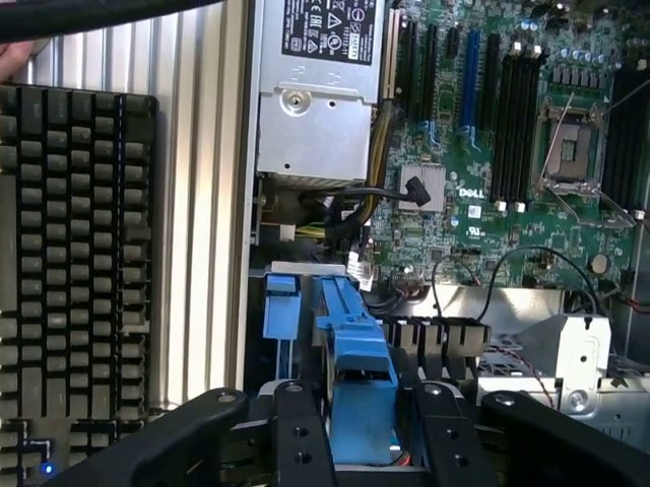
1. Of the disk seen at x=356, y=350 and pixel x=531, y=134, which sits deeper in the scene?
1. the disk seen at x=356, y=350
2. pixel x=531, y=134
2
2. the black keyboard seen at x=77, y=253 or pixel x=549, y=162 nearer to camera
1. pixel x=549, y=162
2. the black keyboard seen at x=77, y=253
2
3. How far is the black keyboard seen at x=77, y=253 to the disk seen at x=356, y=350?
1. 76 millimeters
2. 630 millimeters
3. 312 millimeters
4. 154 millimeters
3
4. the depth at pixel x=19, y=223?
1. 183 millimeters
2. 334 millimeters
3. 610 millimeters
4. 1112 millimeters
2
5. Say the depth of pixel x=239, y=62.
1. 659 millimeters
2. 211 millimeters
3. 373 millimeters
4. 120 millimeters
3
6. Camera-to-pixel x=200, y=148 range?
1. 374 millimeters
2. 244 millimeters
1
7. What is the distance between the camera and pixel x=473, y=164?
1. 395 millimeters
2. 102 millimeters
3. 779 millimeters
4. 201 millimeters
1
